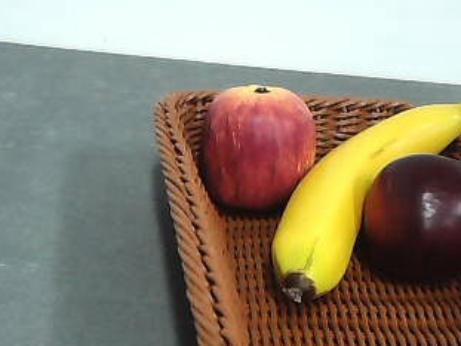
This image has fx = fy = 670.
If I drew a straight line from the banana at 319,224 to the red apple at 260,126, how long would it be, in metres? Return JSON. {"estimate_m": 0.076}
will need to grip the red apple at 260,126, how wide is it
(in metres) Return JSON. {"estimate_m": 0.065}
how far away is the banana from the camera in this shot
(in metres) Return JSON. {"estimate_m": 0.337}
